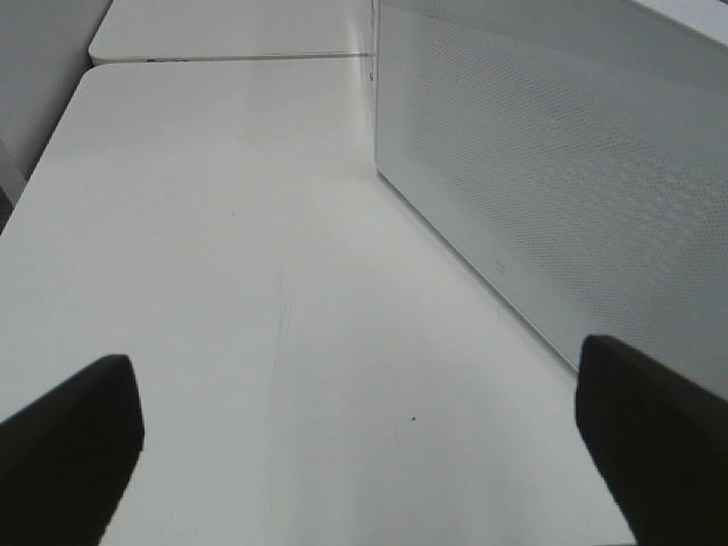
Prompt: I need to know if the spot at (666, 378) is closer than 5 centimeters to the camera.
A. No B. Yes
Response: A

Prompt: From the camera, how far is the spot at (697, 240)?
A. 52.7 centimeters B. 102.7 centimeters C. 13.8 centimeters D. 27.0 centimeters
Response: D

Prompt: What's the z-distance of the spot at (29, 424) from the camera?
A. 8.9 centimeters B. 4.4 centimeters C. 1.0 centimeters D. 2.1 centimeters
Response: A

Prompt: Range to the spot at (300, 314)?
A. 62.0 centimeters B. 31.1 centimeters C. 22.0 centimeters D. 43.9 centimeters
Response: D

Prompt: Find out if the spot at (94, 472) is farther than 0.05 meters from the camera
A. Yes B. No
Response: A

